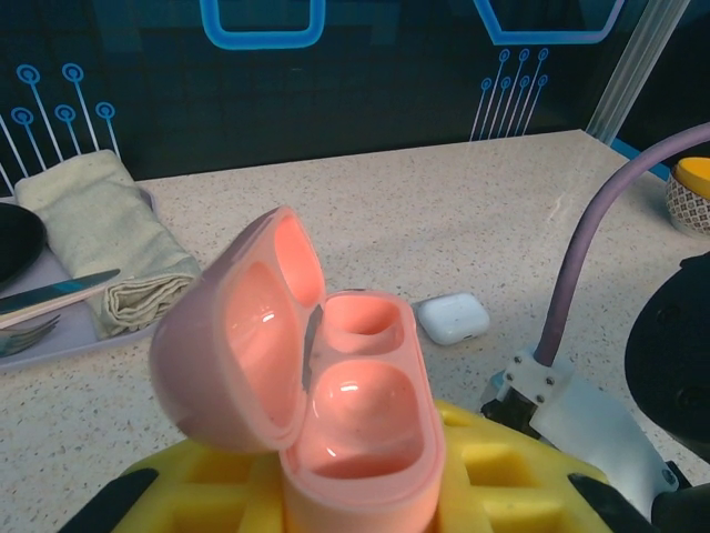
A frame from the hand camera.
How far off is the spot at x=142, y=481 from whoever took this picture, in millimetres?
62 mm.

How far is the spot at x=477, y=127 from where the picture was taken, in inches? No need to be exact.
27 in.

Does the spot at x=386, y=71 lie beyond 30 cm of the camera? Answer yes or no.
Yes.

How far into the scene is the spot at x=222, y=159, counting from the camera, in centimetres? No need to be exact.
54 cm.

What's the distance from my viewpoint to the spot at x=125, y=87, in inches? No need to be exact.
18 in.

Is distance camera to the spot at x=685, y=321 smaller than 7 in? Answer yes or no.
Yes.

